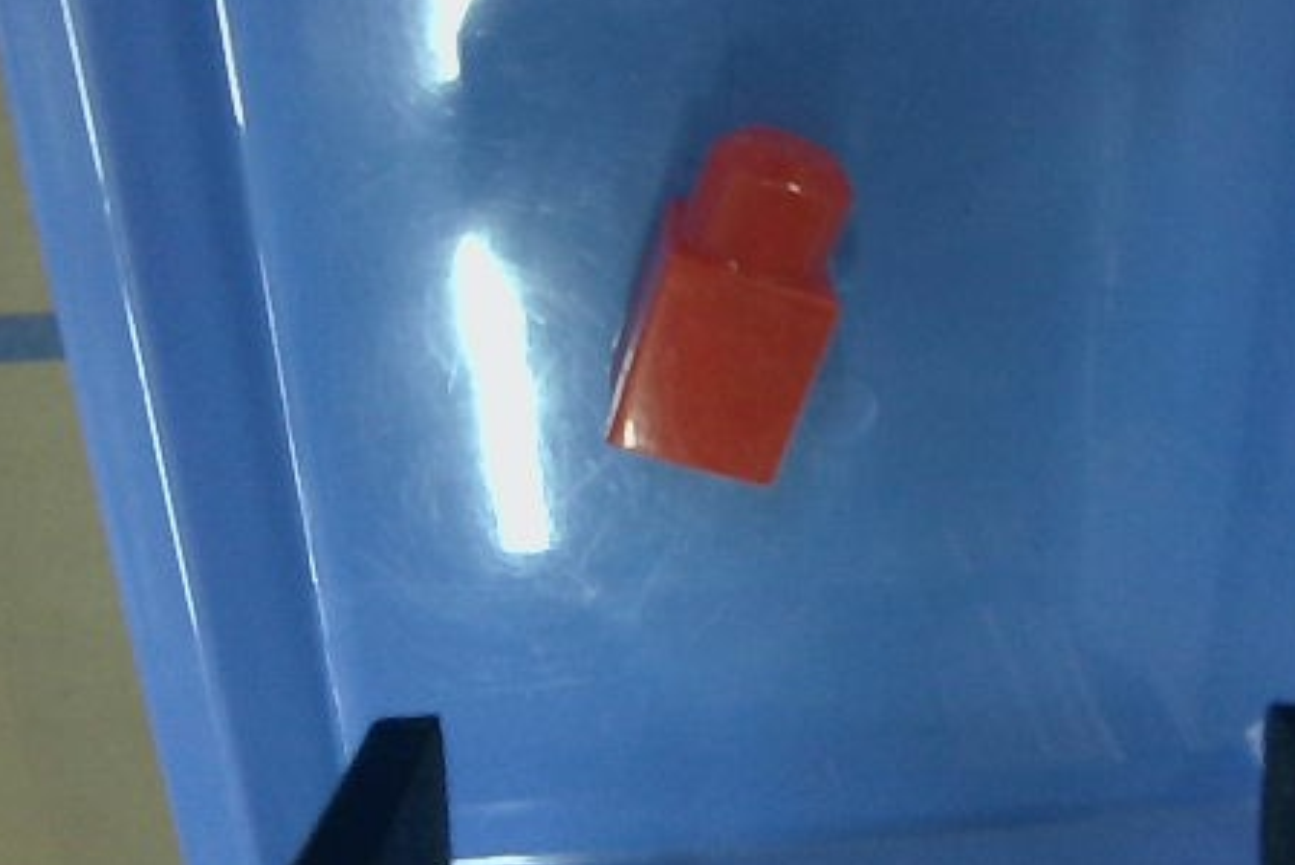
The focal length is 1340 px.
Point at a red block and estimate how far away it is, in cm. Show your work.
Pixel: (738, 305)
Opposite edges: (686, 465), (795, 138)
Size in the image = √((795 - 686)² + (465 - 138)²) = 345 px
Actual size ≈ 5.8 cm
Distance = focal length · actual size / size in the image = 1340 · 5.8 / 345 = 22.5 cm
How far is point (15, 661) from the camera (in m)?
0.27
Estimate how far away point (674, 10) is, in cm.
23.1
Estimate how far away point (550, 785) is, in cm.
28.9
